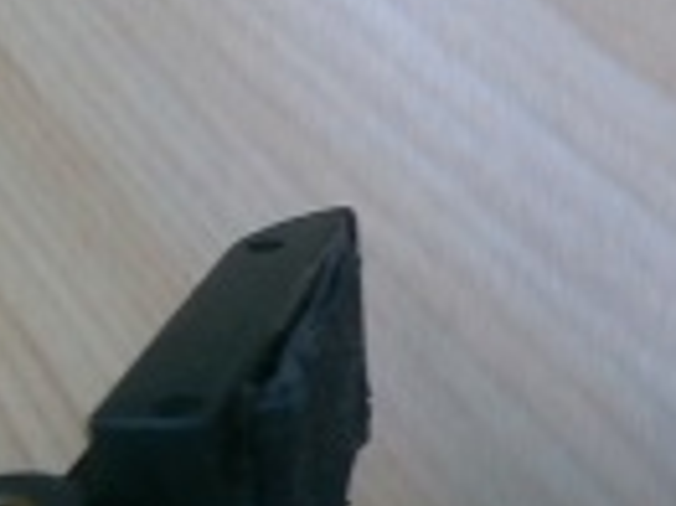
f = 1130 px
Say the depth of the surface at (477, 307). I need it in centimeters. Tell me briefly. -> Relative to the camera, the surface at (477, 307) sits at a depth of 13.2 centimeters.
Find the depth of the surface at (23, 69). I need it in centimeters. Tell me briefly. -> From the viewpoint of this photo, the surface at (23, 69) is 14.8 centimeters away.
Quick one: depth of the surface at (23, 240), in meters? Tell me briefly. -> The range from the camera to the surface at (23, 240) is 0.139 meters.
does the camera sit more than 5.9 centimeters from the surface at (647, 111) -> yes
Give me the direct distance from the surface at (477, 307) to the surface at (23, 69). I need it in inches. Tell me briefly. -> Measured in 3D, the distance from the surface at (477, 307) to the surface at (23, 69) is 2.5 inches.
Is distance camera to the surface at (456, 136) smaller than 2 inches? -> no
